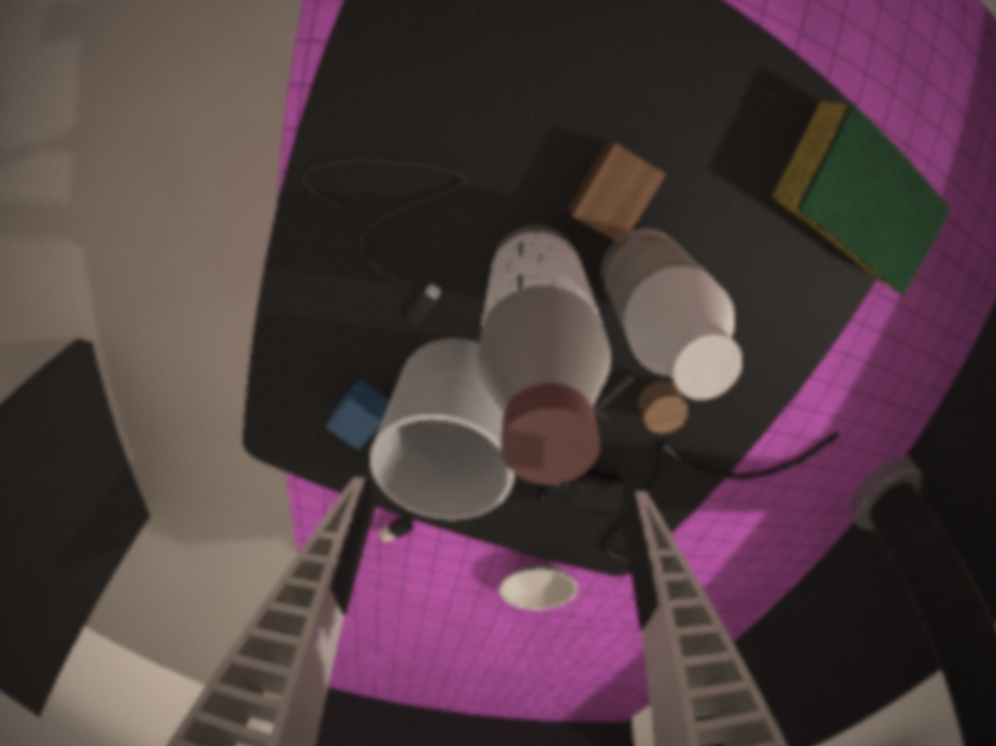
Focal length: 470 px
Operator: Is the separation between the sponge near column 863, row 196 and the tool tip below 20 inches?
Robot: Yes
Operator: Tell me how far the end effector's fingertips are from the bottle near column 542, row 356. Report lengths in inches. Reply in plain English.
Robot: The bottle near column 542, row 356 lies roughly 2.0 inches from the fingertips.
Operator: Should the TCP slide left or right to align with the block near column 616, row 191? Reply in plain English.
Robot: The lateral correction needed for the block near column 616, row 191 is to the right.
